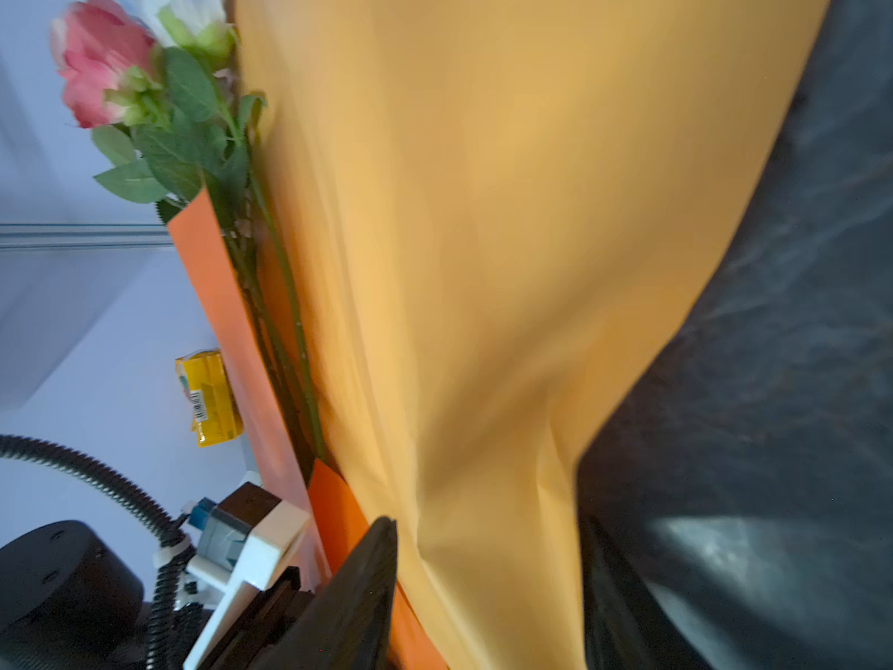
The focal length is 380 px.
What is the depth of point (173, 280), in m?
0.730
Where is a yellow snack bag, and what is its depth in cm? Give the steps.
Position in the image: (201, 368)
Endpoints: (194, 352), (222, 441)
Apparent size = sqrt((222 - 194)**2 + (441 - 352)**2) = 93 px
Real size ~ 13.8 cm
Depth = focal length * real size / apparent size = 380 * 13.8 / 93 = 56.4 cm
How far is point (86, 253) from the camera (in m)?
0.666
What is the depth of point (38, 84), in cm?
41.4
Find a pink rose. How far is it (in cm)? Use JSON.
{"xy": [100, 43], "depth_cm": 26.3}
